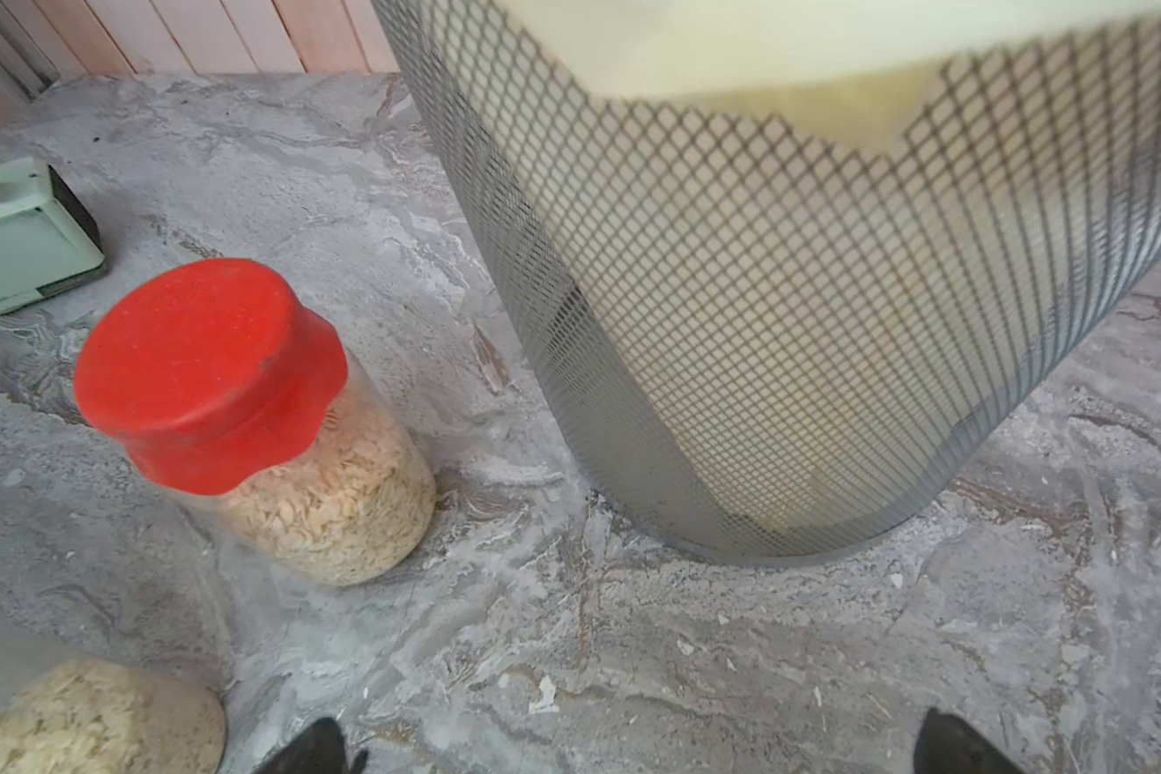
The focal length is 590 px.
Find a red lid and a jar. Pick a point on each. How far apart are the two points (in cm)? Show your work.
Red lid: at (208, 369), depth ≈ 17.6 cm
Jar: at (243, 409), depth ≈ 17.4 cm
Offset in the image plane ≈ 1.6 cm
Depth offset = 17.6 - 17.4 = 0.2 cm
Total distance = √(offset in the image plane² + depth offset²) = √(1.6² + 0.2²) = 1.6 cm
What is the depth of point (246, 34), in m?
0.520
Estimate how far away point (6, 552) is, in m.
0.298
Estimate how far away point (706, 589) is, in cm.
26.2
